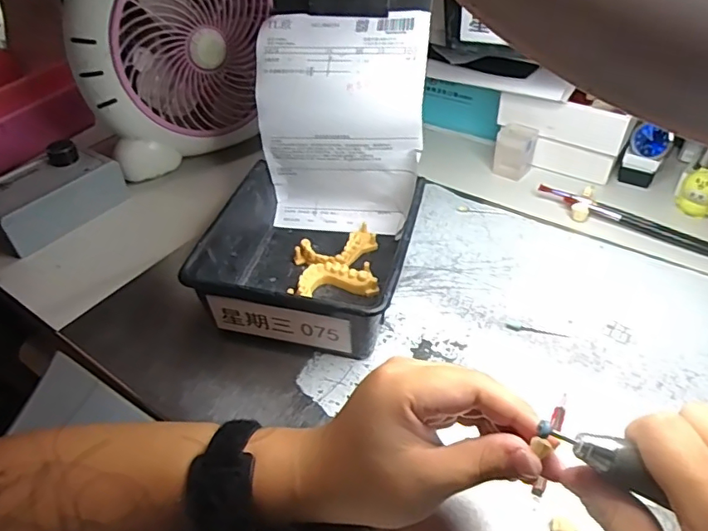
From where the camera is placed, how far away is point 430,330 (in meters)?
0.44

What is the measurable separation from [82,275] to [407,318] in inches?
14.23

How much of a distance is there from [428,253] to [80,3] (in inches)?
16.36

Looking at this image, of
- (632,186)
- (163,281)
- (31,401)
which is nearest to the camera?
(31,401)

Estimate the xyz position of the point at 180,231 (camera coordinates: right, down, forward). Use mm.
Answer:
(-208, -40, 635)

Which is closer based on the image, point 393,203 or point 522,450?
point 522,450

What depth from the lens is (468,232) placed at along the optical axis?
0.54m

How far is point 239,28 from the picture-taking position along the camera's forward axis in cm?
62.4

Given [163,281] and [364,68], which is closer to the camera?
[364,68]

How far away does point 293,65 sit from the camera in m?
0.47

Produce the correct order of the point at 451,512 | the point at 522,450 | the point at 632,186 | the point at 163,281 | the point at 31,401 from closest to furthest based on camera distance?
the point at 522,450, the point at 451,512, the point at 31,401, the point at 163,281, the point at 632,186

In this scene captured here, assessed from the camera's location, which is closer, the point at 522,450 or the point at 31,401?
the point at 522,450

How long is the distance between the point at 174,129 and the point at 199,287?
11.45 inches

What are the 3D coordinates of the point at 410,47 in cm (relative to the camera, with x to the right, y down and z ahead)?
(4.7, -18.2, 44.8)

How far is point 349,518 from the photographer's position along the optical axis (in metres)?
0.28

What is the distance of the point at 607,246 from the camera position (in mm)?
512

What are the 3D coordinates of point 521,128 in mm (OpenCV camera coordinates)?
(186, -152, 599)

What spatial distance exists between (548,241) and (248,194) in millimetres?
288

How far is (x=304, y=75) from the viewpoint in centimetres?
46.6

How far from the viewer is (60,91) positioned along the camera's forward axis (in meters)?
0.69

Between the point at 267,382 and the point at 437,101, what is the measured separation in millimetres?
440

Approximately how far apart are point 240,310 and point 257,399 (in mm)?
69

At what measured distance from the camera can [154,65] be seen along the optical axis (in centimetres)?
57.0
